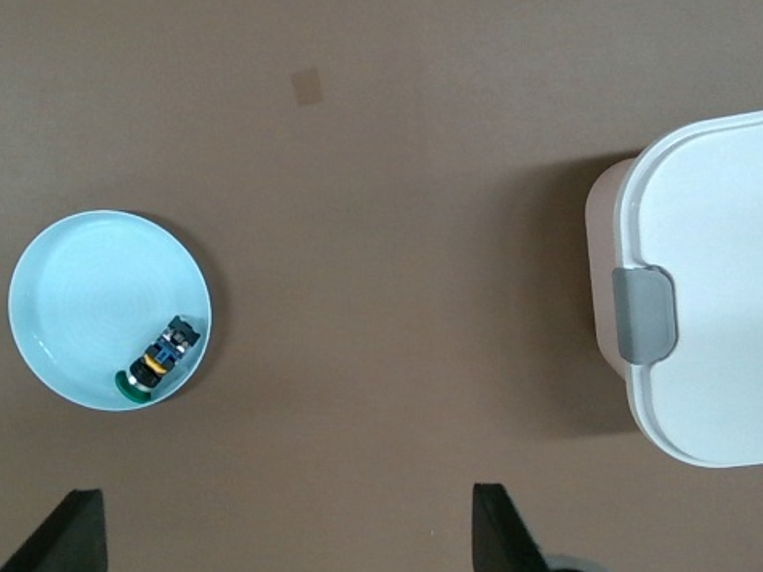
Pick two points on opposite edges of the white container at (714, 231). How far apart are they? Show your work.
Physical size ≈ 23.1 cm
Opposite edges: (713, 120), (713, 465)
Apparent size = 465 − 120 = 345 px
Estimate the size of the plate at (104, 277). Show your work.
Physical size ≈ 18.5 cm
Opposite edges: (8, 310), (210, 310)
Apparent size = 210 − 8 = 202 px
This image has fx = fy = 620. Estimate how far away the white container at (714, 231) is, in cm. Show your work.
Distance from the camera = focal length × physical size / apparent size = 620 × 23.1 / 345 = 41.5 cm
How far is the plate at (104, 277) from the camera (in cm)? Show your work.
Distance from the camera = focal length × physical size / apparent size = 620 × 18.5 / 202 = 56.8 cm
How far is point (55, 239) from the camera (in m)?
0.557
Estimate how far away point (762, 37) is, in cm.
52.3
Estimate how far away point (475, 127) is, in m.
0.541
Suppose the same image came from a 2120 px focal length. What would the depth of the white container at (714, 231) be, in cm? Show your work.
Distance from the camera = focal length × physical size / apparent size = 2120 × 23.1 / 345 = 141.9 cm
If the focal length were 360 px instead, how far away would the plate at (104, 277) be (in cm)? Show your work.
Distance from the camera = focal length × physical size / apparent size = 360 × 18.5 / 202 = 33.0 cm
